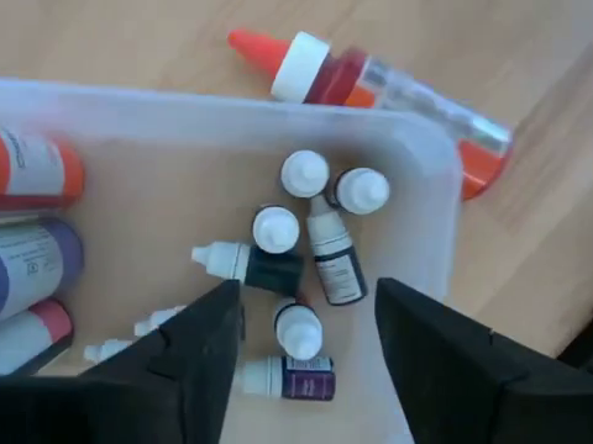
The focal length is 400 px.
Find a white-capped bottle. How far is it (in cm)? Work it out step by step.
Position in the image: (336, 259)
Edge pixels: (313, 256), (352, 243)
Apparent size = sqrt((352 - 313)**2 + (256 - 243)**2) = 41 px
True size ~ 1.7 cm
Depth = focal length * true size / apparent size = 400 * 1.7 / 41 = 16.6 cm
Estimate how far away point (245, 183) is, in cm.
18.5
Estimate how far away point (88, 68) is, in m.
0.179
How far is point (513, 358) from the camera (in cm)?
6.2
